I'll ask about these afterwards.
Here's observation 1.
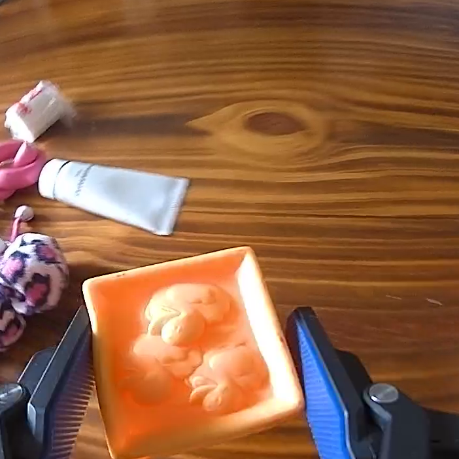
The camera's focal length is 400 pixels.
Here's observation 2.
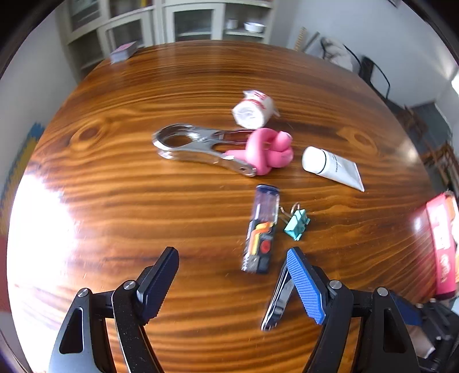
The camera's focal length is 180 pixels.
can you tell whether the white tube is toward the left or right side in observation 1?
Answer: Left.
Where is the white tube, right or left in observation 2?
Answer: Right.
